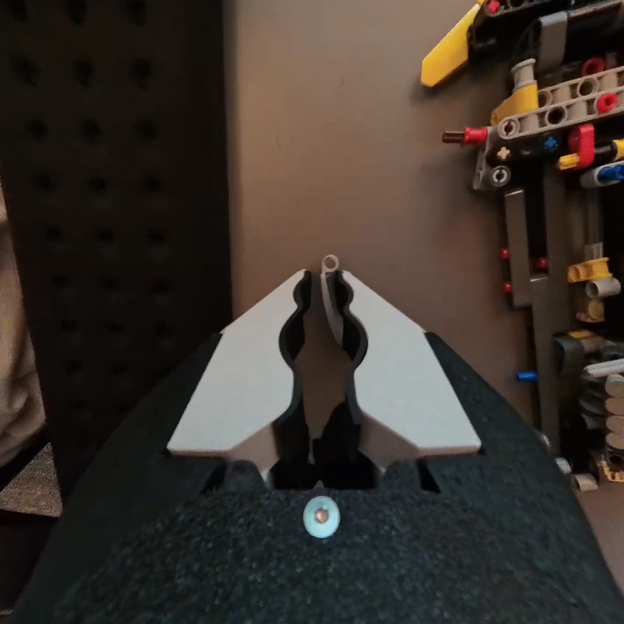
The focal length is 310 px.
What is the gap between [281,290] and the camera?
0.385 ft

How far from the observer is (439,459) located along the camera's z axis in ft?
0.20

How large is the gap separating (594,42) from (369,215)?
0.10 metres

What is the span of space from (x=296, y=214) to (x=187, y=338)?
79mm

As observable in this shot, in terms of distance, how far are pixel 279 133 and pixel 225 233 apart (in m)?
0.05

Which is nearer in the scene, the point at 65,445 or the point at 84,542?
the point at 84,542

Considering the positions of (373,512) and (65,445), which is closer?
(373,512)

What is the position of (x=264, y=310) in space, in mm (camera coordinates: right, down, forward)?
(-16, -1, 107)

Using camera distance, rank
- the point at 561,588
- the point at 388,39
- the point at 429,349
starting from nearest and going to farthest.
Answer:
the point at 561,588
the point at 429,349
the point at 388,39

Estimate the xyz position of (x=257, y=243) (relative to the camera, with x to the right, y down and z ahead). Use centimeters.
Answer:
(-2.7, -3.5, 15.5)

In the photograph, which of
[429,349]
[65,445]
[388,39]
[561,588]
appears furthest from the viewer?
[65,445]

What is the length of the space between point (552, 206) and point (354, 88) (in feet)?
0.33

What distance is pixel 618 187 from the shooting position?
107 millimetres

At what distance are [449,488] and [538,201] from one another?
0.13 metres

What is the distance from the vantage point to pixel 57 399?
16.6 centimetres

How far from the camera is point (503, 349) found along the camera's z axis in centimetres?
15.3

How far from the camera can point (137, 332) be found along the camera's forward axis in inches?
5.96

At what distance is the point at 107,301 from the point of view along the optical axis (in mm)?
149

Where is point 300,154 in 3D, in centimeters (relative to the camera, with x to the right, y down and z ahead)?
(-0.5, -7.4, 14.2)

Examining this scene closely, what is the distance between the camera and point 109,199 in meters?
0.14

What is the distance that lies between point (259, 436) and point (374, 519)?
2.9 cm

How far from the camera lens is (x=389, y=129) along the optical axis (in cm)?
13.5
